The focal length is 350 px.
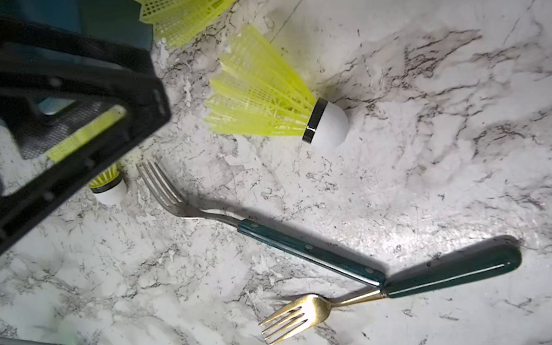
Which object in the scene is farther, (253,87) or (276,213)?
(276,213)

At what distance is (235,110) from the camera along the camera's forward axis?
0.200 meters

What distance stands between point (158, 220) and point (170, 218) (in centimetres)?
1.6

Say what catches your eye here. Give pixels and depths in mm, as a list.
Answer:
- shuttlecocks (265, 98): 200 mm

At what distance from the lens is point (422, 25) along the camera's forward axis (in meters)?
0.185

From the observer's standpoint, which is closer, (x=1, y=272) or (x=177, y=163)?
(x=177, y=163)

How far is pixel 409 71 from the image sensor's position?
0.194 meters

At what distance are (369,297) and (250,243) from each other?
0.345ft

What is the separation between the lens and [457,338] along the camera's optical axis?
21.3 cm

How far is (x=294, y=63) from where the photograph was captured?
231 millimetres

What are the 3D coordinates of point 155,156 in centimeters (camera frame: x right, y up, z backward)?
(-10.3, 1.2, -32.2)

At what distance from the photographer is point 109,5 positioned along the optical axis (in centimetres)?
23.7

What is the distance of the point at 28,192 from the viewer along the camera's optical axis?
115mm

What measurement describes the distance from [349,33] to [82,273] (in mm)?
403

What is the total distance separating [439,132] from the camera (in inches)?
7.56

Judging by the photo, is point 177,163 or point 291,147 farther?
point 177,163

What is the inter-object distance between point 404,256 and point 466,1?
5.63 inches

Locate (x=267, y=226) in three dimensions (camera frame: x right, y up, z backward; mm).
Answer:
(-5, -39, -274)
